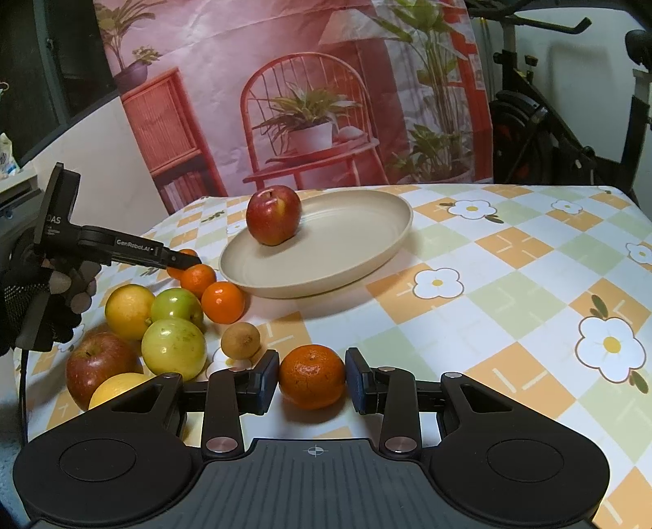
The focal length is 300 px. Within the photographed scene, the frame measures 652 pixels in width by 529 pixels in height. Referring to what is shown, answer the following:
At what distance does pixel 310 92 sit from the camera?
805 mm

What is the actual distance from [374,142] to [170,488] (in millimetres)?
1052

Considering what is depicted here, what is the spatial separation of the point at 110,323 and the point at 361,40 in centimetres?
101.2

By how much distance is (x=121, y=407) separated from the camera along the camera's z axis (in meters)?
0.07

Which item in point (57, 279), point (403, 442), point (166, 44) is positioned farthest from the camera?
point (166, 44)

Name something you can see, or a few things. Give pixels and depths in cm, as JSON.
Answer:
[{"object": "red apple", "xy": [101, 362], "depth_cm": 16.8}, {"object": "mandarin", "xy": [312, 375], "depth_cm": 12.8}, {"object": "kiwi", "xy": [241, 340], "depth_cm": 19.8}, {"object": "lemon", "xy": [128, 306], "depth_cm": 23.8}]

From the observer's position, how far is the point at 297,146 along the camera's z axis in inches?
35.18

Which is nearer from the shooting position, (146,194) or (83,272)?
(83,272)

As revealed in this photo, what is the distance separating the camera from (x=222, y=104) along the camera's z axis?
30.52 inches

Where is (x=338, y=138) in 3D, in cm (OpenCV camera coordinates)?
(8.5, -46.9, 90.2)

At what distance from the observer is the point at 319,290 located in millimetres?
227

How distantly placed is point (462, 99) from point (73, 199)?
118.3 cm

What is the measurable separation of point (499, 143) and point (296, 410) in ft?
4.37

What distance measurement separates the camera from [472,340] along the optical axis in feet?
0.54

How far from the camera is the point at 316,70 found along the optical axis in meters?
0.77

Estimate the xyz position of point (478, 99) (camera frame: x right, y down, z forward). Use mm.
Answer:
(633, -702, 867)

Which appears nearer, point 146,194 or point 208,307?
point 208,307

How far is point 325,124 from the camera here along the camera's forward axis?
2.849 feet
